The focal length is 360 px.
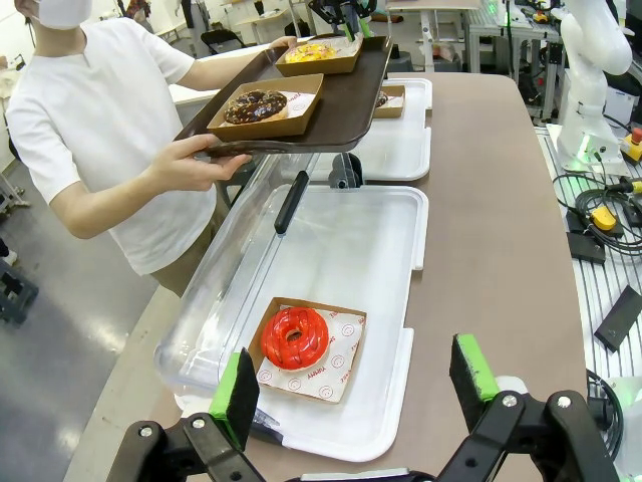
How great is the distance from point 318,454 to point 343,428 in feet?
0.15

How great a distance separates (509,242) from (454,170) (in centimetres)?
20.4

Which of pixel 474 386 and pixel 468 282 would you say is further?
pixel 468 282

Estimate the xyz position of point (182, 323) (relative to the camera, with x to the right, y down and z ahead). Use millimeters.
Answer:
(-163, 93, 406)

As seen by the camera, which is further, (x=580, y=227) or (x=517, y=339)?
(x=580, y=227)

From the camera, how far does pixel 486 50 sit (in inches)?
102.07

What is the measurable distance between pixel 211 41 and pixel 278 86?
3945 mm

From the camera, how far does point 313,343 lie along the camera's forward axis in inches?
18.12

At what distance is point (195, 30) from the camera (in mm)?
3697

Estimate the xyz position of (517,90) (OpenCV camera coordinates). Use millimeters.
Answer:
(555, -434, 855)

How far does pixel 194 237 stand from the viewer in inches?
31.94

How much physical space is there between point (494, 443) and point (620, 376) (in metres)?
0.66

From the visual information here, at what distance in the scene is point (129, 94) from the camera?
0.58m

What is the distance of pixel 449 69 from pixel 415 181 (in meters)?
2.09

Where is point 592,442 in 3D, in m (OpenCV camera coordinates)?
(0.067, 0.048, 0.061)

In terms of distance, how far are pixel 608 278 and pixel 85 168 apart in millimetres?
1045

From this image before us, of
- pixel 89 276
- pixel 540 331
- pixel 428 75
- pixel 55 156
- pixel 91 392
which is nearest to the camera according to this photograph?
pixel 540 331

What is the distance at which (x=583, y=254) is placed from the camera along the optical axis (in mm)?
630

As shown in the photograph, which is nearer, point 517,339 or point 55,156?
point 517,339

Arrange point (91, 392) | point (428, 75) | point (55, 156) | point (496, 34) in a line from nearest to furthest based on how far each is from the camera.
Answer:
1. point (55, 156)
2. point (428, 75)
3. point (91, 392)
4. point (496, 34)

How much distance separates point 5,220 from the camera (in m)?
3.09

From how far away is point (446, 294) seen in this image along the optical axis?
1.655ft

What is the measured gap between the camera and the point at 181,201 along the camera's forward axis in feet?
2.45
